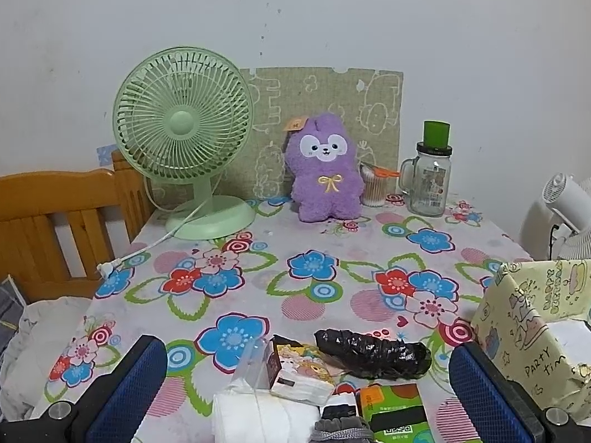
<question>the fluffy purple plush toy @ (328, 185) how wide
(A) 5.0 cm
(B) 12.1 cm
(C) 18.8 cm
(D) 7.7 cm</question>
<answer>(B)</answer>
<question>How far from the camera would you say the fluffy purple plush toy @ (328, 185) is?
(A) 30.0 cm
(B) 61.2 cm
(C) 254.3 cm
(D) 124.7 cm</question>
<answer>(B)</answer>
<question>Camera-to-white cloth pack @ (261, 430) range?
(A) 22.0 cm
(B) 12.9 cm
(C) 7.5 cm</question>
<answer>(A)</answer>
